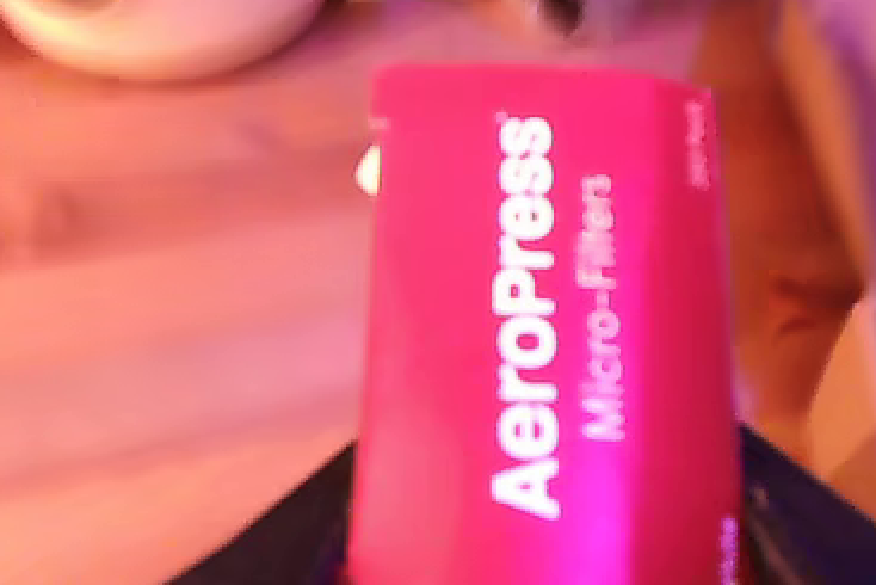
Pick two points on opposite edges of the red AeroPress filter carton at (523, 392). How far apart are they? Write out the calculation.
Physical span ≈ 3.7 cm
Endpoints: (363, 407), (731, 373)
Span in pixels = √((731 − 363)² + (407 − 373)²) = 370 px
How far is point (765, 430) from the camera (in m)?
0.364
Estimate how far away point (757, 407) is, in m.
0.370
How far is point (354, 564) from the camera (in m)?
0.093
